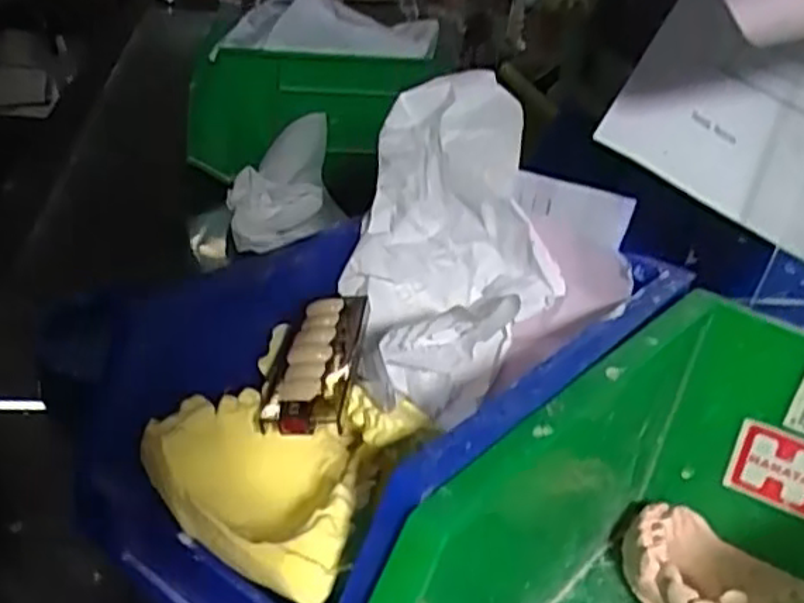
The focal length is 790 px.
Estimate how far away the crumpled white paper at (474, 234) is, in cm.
25.4
